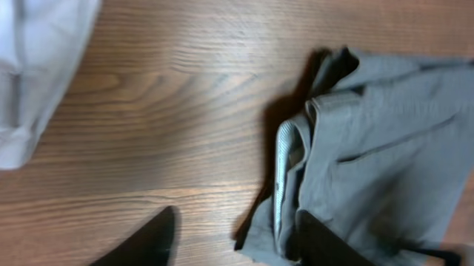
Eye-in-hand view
What distance is the grey cloth at (375, 145) from the camera at? Measure in millimeters. Answer: 292 millimeters
Should the hand be moved left or right to match up with the grey cloth at (375, 145)? Answer: right
